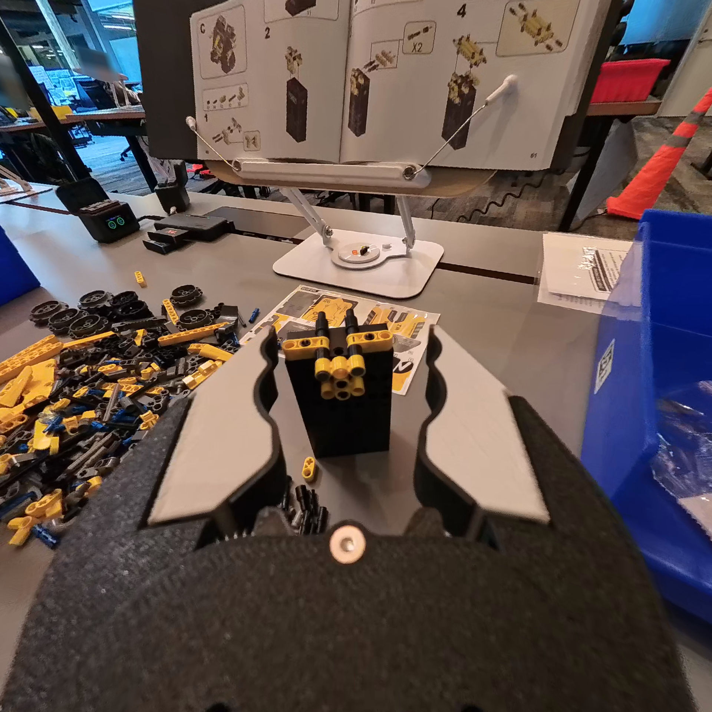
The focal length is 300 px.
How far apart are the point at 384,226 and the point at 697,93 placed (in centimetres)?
739.0

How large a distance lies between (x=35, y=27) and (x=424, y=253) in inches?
297.78

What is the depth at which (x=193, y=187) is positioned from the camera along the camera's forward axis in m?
3.429

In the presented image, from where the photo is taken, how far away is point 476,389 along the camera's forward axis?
94 mm

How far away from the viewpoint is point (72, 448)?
0.234 m

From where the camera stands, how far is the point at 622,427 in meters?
0.144

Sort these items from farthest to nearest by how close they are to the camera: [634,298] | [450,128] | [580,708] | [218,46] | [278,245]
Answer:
[278,245]
[218,46]
[450,128]
[634,298]
[580,708]

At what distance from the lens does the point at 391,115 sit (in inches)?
10.09

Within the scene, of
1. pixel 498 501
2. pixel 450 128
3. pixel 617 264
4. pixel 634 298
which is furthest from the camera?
pixel 617 264

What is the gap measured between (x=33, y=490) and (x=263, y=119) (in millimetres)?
370

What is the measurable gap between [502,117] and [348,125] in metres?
0.130

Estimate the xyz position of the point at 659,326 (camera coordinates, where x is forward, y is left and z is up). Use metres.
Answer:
(0.303, -0.308, 0.030)

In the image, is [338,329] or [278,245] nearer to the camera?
[338,329]

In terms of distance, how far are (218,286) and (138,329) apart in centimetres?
11.4

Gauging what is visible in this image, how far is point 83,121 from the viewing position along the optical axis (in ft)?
7.723

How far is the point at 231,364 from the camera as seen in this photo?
0.343 feet

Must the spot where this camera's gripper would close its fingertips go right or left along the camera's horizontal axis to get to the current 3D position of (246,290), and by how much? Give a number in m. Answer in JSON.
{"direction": "left", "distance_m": 0.148}

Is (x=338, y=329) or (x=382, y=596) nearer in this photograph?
(x=382, y=596)

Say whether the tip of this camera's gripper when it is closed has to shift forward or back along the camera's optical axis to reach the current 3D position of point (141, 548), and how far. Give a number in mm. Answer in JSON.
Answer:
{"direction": "back", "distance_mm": 98}

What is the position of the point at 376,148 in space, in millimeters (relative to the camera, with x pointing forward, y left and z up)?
(268, -18, 186)

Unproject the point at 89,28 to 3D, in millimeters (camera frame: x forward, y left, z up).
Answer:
(4627, 4133, 5075)

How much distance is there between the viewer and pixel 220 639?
42 mm

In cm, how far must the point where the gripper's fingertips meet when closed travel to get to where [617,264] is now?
44.2

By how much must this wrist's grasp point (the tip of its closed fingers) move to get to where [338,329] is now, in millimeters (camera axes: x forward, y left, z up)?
(13, 10, 0)

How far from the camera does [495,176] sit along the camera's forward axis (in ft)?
10.312

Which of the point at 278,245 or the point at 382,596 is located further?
the point at 278,245

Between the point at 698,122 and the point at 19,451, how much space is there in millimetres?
3228
